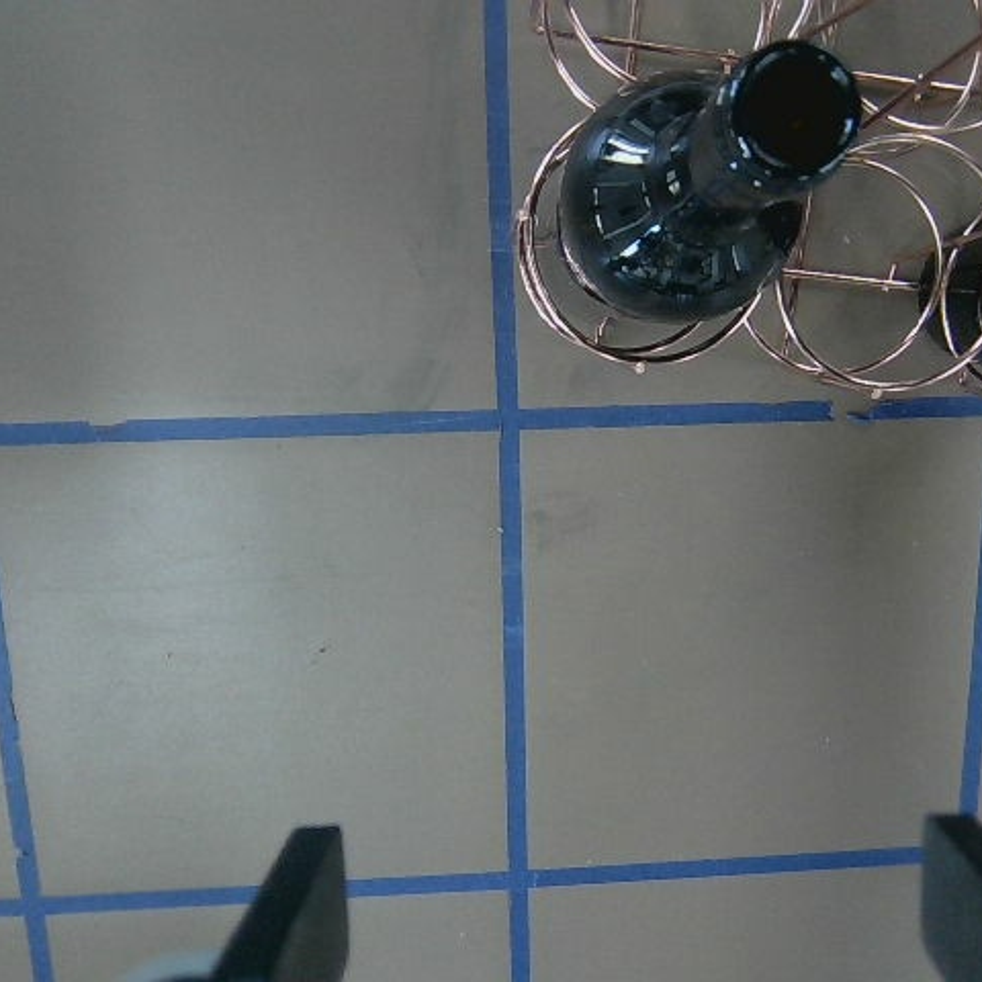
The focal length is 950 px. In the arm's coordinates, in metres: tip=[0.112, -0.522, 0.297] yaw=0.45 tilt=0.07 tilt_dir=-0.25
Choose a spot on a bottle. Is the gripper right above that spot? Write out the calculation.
Bottle: pixel (690, 168)
Going straight down, the gripper lands at: (548, 526)
Gap right in the image ≈ 0.026 m
Gap up in the image ≈ 0.125 m
Image right, in the arm's axes = (cos(yaw), sin(yaw)) = (cos(0.45), sin(0.45)) = (0.900, 0.435)
Image up, in the arm's axes = (-sin(yaw), cos(yaw)) = (-0.435, 0.900)
Move = gap right × image right + gap up × image up = 0.026 × (0.900, 0.435) + 0.125 × (-0.435, 0.900) = (-0.031, 0.124) m
Target = tip + move = (0.112, -0.522) + (-0.031, 0.124) = (0.081, -0.398) m
Distance to move = √((-0.031)² + 0.124²) = 0.128 m
Lined up (within 0.02 m)? 0.128 ≥ 0.02, so no
